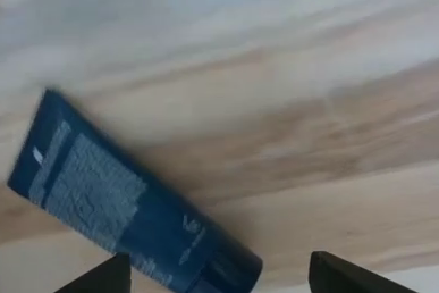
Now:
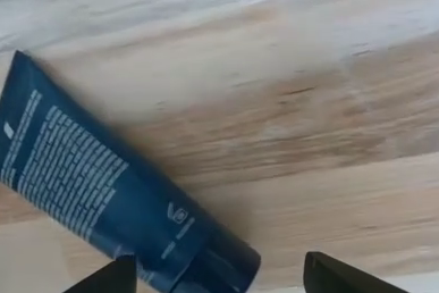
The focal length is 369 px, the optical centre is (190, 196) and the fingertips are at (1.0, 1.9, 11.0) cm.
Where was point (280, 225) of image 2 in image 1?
[277, 232]
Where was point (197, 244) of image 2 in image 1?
[209, 251]
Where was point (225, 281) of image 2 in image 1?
[233, 281]
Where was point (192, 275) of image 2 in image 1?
[205, 277]
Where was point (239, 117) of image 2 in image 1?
[240, 141]
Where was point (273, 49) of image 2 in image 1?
[269, 84]
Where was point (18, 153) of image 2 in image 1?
[48, 176]
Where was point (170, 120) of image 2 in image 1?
[180, 145]
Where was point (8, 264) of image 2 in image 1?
[32, 275]
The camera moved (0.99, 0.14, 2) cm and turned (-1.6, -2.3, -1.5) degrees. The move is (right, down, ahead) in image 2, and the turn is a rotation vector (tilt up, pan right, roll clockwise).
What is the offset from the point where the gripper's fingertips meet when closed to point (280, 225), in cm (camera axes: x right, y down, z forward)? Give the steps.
Match in image 1: (277, 232)
Lens distortion: small
Corrected for the turn = (277, 232) rotated by (1.6, 2.3, 1.5) degrees = (292, 224)
Parallax in x = 292 - 280 = 12 px
Pixels from centre = 292 - 190 = 102 px
Depth = (focal length · move right - pixels from centre · move ahead) / parallax = (369 · 0.99 - 102 · 2) / 12 = (365.31 - 204) / 12 = 161.31 / 12 = 13.4 cm
Right of the camera = (x - centre x) · depth / focal length = (280 - 190) · 13.4 / 369 = 3.3 cm
Down from the camera = (y - centre y) · depth / focal length = (225 - 196) · 13.4 / 369 = 1.1 cm
From the fingertips = (right, down, depth) - fingertips = (3.3, 1.1, 13.4) - (1.0, 1.9, 11.0) = (2.3, -0.8, 2.4) cm
Would the fingertips close on that exact spot? no
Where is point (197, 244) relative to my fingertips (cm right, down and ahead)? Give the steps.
Match in image 1: (209, 251)
Lens distortion: small
Corrected for the turn = (209, 251) rotated by (1.6, 2.3, 1.5) degrees = (222, 241)
Parallax in x = 222 - 197 = 25 px
Pixels from centre = 222 - 190 = 32 px
Depth = (focal length · move right - pixels from centre · move ahead) / parallax = (369 · 0.99 - 32 · 2) / 25 = (365.31 - 64) / 25 = 301.31 / 25 = 12.1 cm
Right of the camera = (x - centre x) · depth / focal length = (197 - 190) · 12.1 / 369 = 0.2 cm
Down from the camera = (y - centre y) · depth / focal length = (244 - 196) · 12.1 / 369 = 1.6 cm
From the fingertips = (right, down, depth) - fingertips = (0.2, 1.6, 12.1) - (1.0, 1.9, 11.0) = (-0.8, -0.3, 1.1) cm
Would the fingertips close on that exact spot? maybe
